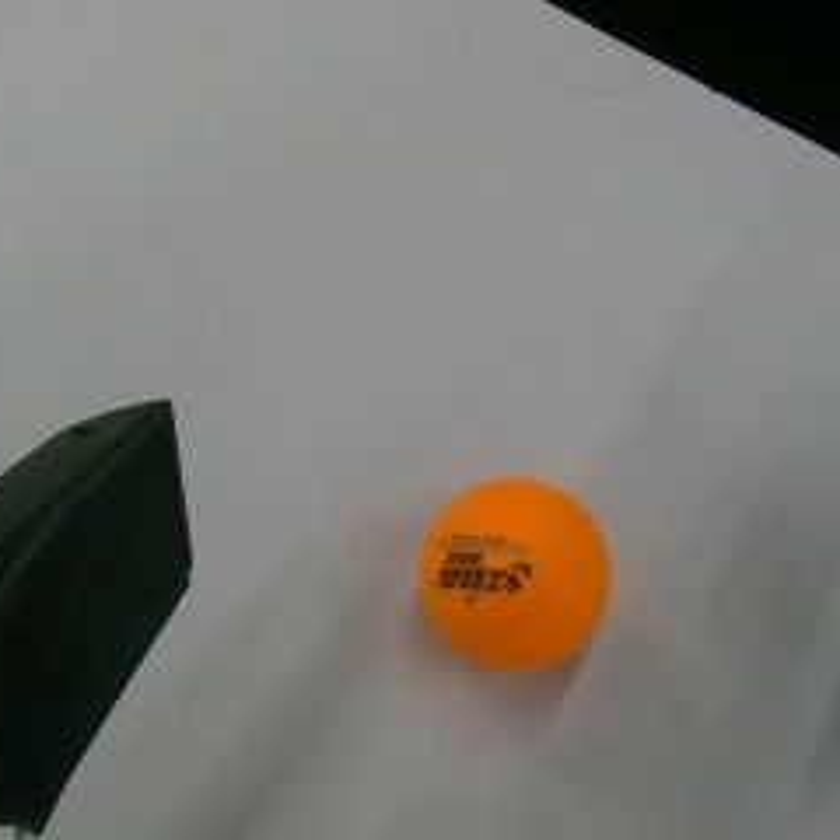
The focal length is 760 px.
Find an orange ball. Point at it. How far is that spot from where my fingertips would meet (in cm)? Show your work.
Where the fingertips would meet: at (533, 433), depth ≈ 11.2 cm
Orange ball: at (512, 558), depth ≈ 14.4 cm
Forward = object depth - fingertip depth = 14.4 - 11.2 = 3.2 cm
Right of the fingertips ≈ -0.1 cm
Down from the fingertips ≈ 2.4 cm
Straight-line distance = sqrt(forward^2 + right^2 + down^2) = sqrt(3.2^2 + (-0.1)^2 + 2.4^2) = 4.0 cm
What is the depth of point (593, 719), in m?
0.17
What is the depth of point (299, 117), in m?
0.25
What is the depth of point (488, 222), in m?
0.24
